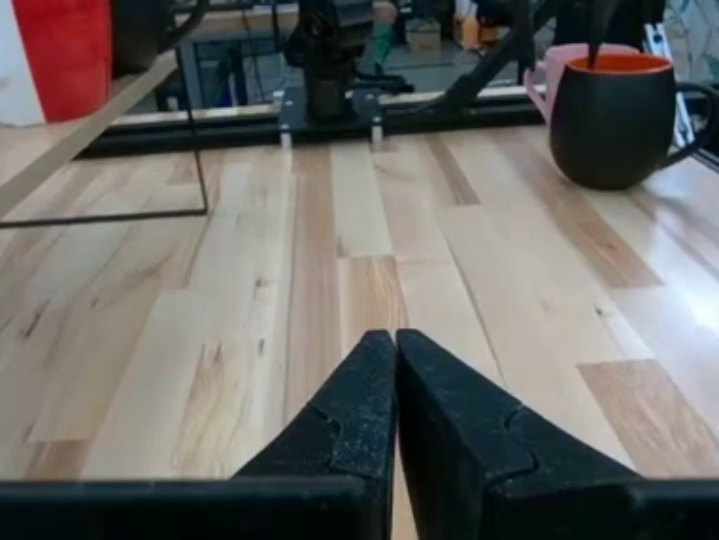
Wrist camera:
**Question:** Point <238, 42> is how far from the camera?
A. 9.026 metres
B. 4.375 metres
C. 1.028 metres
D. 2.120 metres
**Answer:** D.

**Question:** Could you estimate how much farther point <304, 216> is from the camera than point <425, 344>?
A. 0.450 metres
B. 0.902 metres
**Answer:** A.

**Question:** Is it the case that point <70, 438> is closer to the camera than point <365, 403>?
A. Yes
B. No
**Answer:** B.

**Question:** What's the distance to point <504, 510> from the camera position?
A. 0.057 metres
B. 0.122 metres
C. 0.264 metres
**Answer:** A.

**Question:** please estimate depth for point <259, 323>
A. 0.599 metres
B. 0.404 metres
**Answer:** B.

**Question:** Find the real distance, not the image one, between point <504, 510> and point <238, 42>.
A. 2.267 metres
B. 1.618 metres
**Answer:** A.

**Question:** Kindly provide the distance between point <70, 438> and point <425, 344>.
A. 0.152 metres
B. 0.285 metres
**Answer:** B.

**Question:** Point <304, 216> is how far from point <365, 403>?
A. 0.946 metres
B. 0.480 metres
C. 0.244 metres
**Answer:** B.

